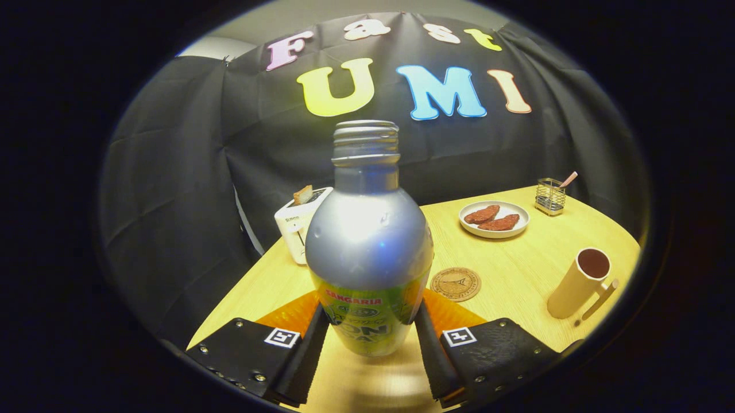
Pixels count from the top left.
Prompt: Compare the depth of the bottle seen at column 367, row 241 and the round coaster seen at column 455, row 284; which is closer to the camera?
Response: The bottle.

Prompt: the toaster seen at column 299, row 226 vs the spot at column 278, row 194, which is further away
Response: The spot at column 278, row 194.

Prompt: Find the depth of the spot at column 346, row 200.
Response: 8.0 centimetres.

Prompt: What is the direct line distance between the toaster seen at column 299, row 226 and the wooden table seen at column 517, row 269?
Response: 44.3 centimetres.

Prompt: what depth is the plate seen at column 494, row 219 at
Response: 43.1 centimetres.

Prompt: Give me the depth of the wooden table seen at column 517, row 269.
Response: 26.1 centimetres.

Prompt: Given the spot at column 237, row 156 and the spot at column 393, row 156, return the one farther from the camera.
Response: The spot at column 237, row 156.

